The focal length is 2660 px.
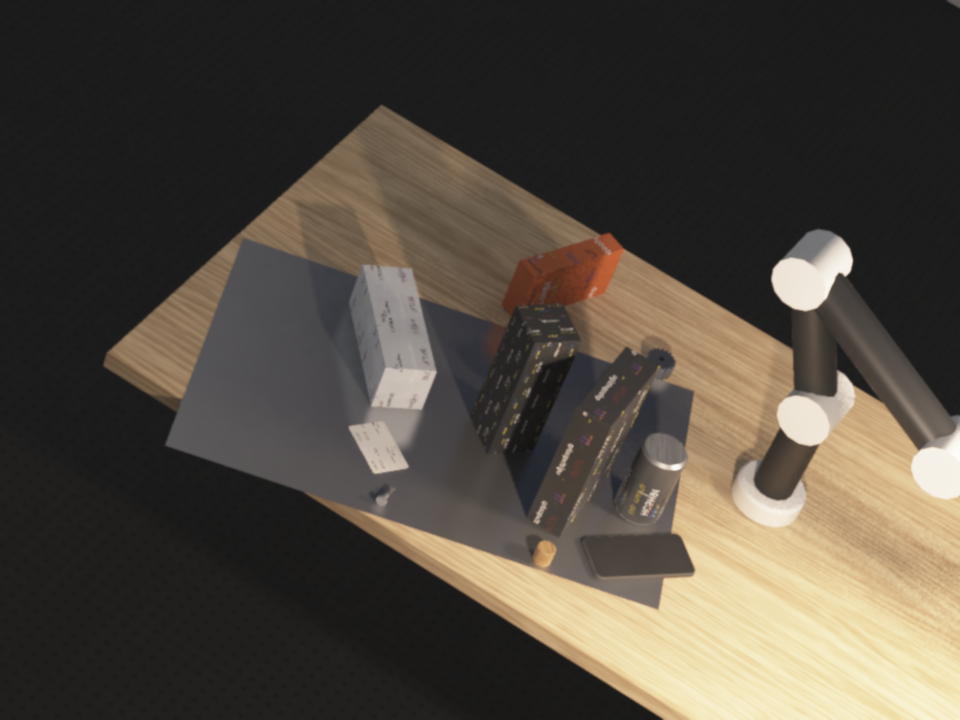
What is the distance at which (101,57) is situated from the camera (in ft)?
16.66

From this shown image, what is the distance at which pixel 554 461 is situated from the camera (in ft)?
11.48

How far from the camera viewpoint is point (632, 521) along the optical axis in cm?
362.3

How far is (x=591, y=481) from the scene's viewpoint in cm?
354.8

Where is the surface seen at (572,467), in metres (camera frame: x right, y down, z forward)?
(0.121, 0.141, 3.491)

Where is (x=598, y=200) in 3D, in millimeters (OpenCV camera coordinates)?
(232, -312, 5209)

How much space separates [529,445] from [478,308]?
279 mm

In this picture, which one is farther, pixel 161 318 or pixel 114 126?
pixel 114 126

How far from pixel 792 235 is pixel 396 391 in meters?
1.86

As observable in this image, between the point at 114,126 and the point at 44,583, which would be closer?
the point at 44,583

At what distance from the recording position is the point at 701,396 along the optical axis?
12.643 feet

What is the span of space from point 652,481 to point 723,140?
201.3cm

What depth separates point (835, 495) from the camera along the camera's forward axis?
149.11 inches

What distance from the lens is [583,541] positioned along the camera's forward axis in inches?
140.47

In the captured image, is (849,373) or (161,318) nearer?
(161,318)

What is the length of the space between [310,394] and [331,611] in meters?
0.74

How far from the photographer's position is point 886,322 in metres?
5.20
